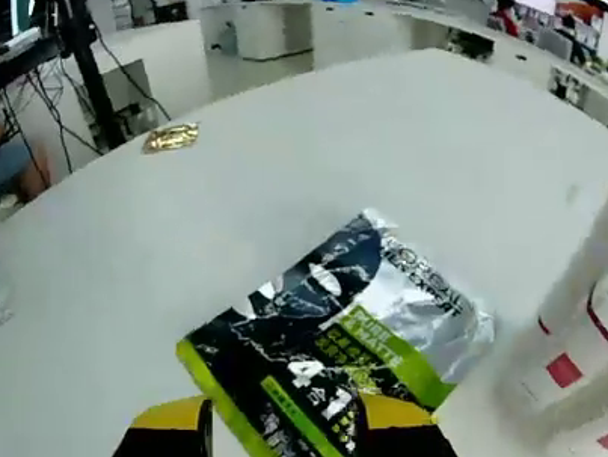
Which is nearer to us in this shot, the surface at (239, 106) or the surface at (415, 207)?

surface at (415, 207)

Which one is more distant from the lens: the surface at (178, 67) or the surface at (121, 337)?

surface at (178, 67)

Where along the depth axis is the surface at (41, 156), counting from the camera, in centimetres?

107.2

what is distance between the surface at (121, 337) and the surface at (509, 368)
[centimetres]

22.9

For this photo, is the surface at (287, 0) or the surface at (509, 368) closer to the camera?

surface at (509, 368)

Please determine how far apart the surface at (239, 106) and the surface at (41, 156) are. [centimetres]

131.2

